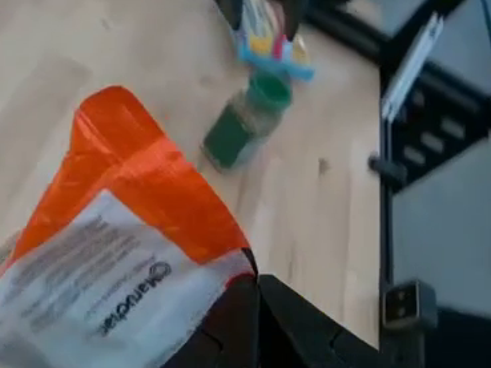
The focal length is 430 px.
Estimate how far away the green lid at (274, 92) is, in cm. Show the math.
Physical span ~ 4.1 cm
Edge pixels: (249, 83), (292, 99)
Span in the image = sqrt((292 - 249)**2 + (99 - 83)**2) = 46 px
Distance = focal length * physical span / span in the image = 430 * 4.1 / 46 = 38.3 cm
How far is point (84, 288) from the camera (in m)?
0.118
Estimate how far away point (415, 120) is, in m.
0.738
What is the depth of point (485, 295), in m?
1.844
